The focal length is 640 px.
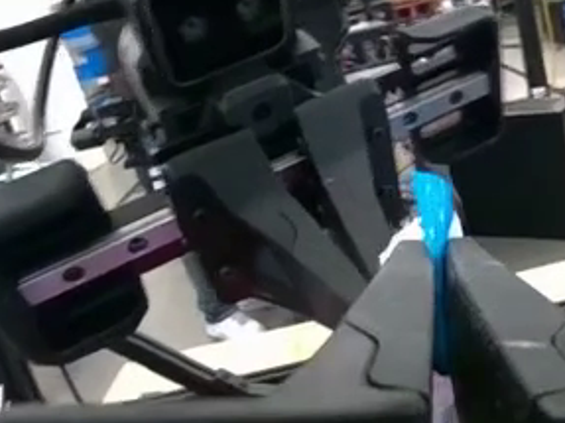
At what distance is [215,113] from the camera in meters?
0.206

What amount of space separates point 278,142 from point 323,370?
0.144m

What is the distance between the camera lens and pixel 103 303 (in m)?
0.214

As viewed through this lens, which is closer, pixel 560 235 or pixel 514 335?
pixel 514 335

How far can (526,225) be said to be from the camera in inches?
102.41

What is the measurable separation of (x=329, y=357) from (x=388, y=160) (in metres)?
0.140

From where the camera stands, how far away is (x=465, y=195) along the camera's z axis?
2724 mm

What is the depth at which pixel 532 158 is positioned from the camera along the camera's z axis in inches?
98.10

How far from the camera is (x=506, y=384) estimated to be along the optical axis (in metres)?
0.067

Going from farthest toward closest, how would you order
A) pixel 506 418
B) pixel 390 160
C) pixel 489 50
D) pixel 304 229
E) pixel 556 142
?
pixel 556 142
pixel 489 50
pixel 390 160
pixel 304 229
pixel 506 418

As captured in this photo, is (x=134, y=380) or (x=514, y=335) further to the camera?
(x=134, y=380)

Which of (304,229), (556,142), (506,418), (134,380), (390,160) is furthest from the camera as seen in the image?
(556,142)

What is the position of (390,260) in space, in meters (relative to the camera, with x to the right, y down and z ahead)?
(0.017, 0.007, 0.096)

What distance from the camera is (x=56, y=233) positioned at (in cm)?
19.8

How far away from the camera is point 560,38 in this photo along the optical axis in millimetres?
5364

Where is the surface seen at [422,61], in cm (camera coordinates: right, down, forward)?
(5.1, -5.4, 22.3)

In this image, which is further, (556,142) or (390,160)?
(556,142)

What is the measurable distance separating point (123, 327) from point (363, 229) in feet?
0.295

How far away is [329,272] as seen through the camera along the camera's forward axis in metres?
0.172

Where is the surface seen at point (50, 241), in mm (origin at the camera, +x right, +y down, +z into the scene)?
(-66, 8, 198)

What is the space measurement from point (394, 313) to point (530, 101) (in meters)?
2.781

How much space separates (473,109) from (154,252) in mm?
128

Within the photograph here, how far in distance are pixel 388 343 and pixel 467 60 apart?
18.3cm
